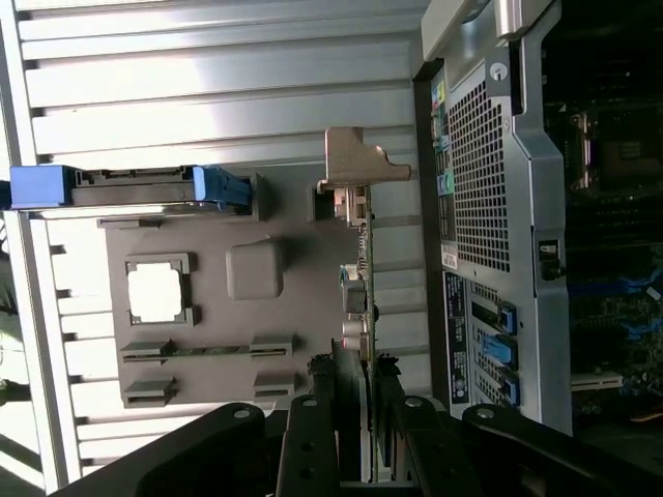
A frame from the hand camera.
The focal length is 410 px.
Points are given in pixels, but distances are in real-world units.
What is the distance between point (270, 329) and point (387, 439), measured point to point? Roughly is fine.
~10 in
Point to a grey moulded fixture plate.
(301, 310)
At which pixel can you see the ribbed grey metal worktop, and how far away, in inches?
(207, 84), 14 in
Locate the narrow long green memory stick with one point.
(207, 350)
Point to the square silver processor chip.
(156, 291)
